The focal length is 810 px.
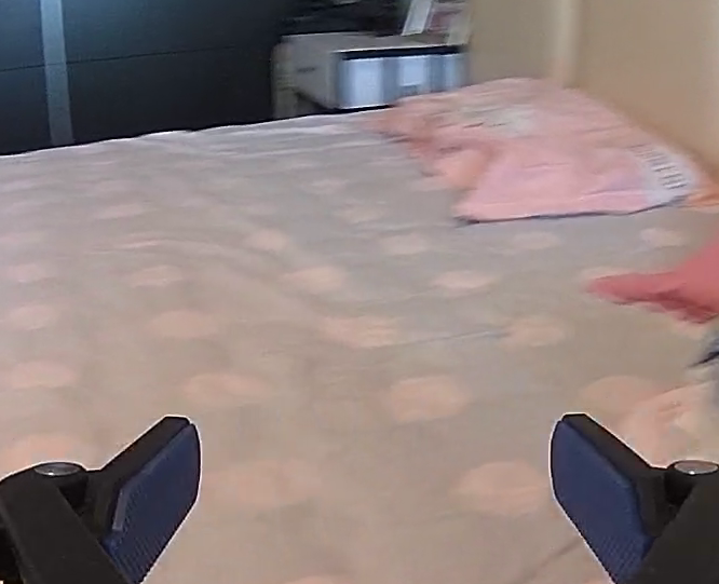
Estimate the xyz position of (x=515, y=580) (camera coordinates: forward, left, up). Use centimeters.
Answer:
(50.4, -10.2, -19.2)

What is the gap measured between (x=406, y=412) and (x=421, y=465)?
0.081 meters

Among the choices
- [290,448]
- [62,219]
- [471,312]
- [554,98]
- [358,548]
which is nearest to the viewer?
[358,548]

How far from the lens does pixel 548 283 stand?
3.104 feet

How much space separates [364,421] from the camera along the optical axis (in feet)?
2.261

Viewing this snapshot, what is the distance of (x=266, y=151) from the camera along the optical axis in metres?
1.548

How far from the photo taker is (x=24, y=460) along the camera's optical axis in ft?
2.060

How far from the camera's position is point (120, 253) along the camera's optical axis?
3.516 feet

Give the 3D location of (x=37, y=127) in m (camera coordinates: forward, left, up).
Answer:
(2.454, 1.060, 0.524)

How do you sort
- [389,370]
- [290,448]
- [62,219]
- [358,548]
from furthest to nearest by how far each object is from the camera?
[62,219], [389,370], [290,448], [358,548]

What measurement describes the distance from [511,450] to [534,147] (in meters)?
0.747

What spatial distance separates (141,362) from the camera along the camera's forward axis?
79.1cm

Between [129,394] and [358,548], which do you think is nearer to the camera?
[358,548]

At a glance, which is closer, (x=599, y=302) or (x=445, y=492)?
(x=445, y=492)

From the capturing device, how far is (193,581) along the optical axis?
508mm

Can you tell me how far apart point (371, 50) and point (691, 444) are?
1596mm

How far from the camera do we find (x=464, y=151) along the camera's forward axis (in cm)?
133.7

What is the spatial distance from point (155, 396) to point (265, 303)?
0.723ft

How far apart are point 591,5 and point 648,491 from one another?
1.555 metres

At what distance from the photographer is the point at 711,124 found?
123.4cm

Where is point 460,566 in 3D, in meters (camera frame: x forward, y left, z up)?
(0.521, -0.067, -0.186)

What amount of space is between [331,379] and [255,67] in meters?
2.063
